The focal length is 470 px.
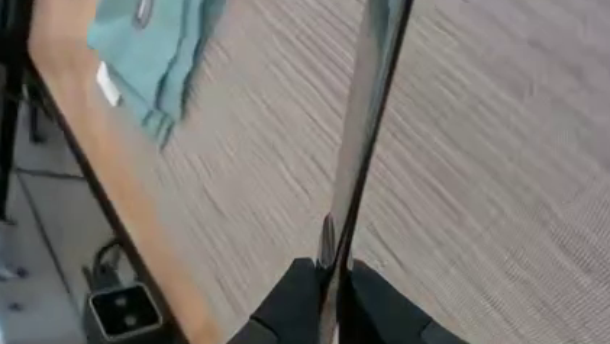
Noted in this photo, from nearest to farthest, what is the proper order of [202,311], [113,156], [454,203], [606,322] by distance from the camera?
[606,322] → [454,203] → [202,311] → [113,156]

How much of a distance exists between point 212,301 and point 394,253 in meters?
0.16

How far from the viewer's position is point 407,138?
0.20 m

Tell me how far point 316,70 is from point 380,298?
18.3 centimetres

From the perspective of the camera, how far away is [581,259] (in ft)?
0.50

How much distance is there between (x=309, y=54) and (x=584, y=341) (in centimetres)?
17.9

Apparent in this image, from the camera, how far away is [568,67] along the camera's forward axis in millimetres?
159

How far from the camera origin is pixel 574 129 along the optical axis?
0.16m

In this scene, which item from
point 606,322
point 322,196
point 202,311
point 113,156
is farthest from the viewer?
point 113,156

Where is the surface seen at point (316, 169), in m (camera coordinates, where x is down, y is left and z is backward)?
(-0.001, -0.006, -0.248)

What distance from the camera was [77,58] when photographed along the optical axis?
1.701 feet

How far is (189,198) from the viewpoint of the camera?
0.35 meters

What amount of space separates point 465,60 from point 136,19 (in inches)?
10.78

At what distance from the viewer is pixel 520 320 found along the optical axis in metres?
0.17

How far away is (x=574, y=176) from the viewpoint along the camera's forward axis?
0.511 feet

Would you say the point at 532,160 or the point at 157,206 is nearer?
the point at 532,160

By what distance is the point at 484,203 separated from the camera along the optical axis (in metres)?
0.18

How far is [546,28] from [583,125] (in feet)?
0.12

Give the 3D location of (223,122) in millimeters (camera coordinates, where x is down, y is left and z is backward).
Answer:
(-32, 54, -313)

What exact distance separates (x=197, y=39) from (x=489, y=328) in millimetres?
250

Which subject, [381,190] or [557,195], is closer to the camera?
[557,195]

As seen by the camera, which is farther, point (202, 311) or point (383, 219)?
point (202, 311)

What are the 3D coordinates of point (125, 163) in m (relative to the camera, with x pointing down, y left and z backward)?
(-0.008, 0.167, -0.435)
